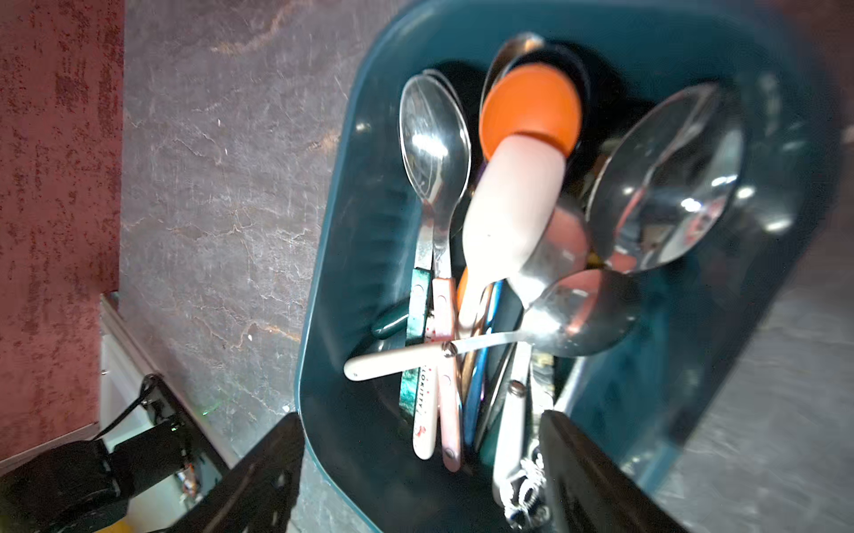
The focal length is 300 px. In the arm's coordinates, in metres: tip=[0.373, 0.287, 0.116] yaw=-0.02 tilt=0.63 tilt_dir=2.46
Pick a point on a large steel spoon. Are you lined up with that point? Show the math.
Large steel spoon: pixel (666, 185)
Where the gripper would land if lowered straight down: (501, 343)
Offset right in the picture ≈ 0.066 m
Offset up in the picture ≈ 0.075 m
Picture right, in the arm's axes = (cos(yaw), sin(yaw)) = (cos(-0.02), sin(-0.02)) = (1.000, -0.020)
Picture up, in the arm's axes = (-sin(yaw), cos(yaw)) = (0.020, 1.000)
Move = offset right × picture right + offset up × picture up = 0.066 × (1.000, -0.020) + 0.075 × (0.020, 1.000) = (0.068, 0.074) m
New position = tip + move = (0.373, 0.287) + (0.068, 0.074) = (0.441, 0.361) m
Length of the move = √(0.068² + 0.074²) = 0.100 m
Lined up (within 0.02 m)? 0.100 ≥ 0.02, so no
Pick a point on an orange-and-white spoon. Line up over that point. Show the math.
Orange-and-white spoon: pixel (521, 185)
Where the gripper would land if lowered straight down: (501, 343)
Offset right in the picture ≈ 0.015 m
Offset up in the picture ≈ 0.077 m
Picture right, in the arm's axes = (cos(yaw), sin(yaw)) = (cos(-0.02), sin(-0.02)) = (1.000, -0.020)
Picture up, in the arm's axes = (-sin(yaw), cos(yaw)) = (0.020, 1.000)
Move = offset right × picture right + offset up × picture up = 0.015 × (1.000, -0.020) + 0.077 × (0.020, 1.000) = (0.017, 0.077) m
New position = tip + move = (0.373, 0.287) + (0.017, 0.077) = (0.390, 0.364) m
Length of the move = √(0.017² + 0.077²) = 0.079 m
Already lined up (within 0.02 m)? 0.079 ≥ 0.02, so no
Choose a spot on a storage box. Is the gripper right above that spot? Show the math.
Storage box: pixel (352, 232)
Where the gripper would land if lowered straight down: (501, 343)
Offset right in the picture ≈ -0.081 m
Offset up in the picture ≈ 0.058 m
Picture right, in the arm's axes = (cos(yaw), sin(yaw)) = (cos(-0.02), sin(-0.02)) = (1.000, -0.020)
Picture up, in the arm's axes = (-sin(yaw), cos(yaw)) = (0.020, 1.000)
Move = offset right × picture right + offset up × picture up = -0.081 × (1.000, -0.020) + 0.058 × (0.020, 1.000) = (-0.080, 0.060) m
New position = tip + move = (0.373, 0.287) + (-0.080, 0.060) = (0.293, 0.347) m
Length of the move = √((-0.080)² + 0.060²) = 0.100 m
Lined up (within 0.02 m)? 0.100 ≥ 0.02, so no
